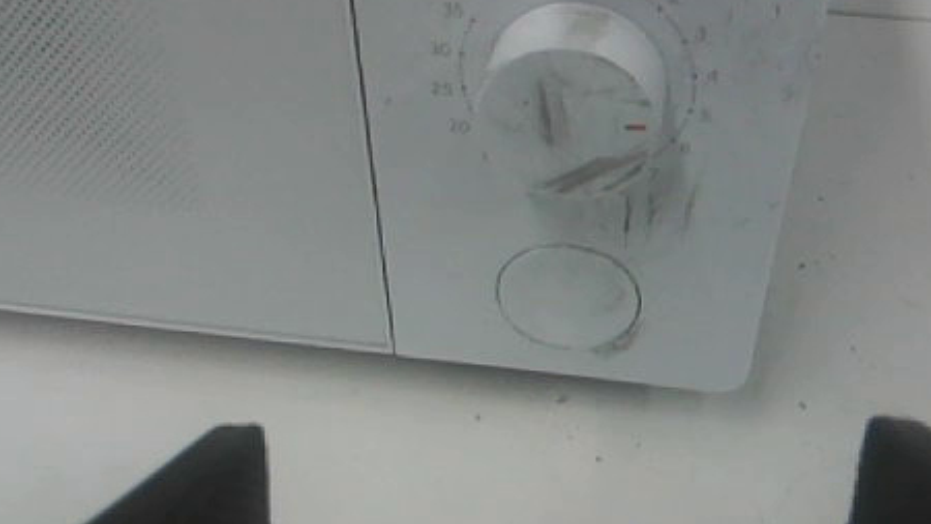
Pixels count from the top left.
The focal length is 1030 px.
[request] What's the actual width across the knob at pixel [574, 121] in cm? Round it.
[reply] Approx. 4 centimetres.
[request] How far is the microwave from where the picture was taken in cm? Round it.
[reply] Approx. 22 centimetres.
